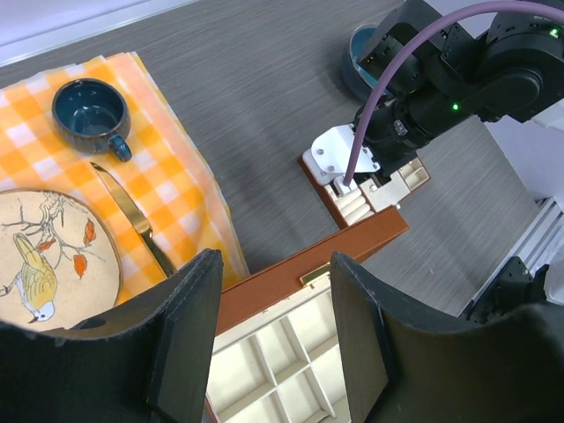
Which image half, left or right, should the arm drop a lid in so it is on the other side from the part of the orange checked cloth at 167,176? Right.
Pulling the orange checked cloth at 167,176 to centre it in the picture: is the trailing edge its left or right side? Left.
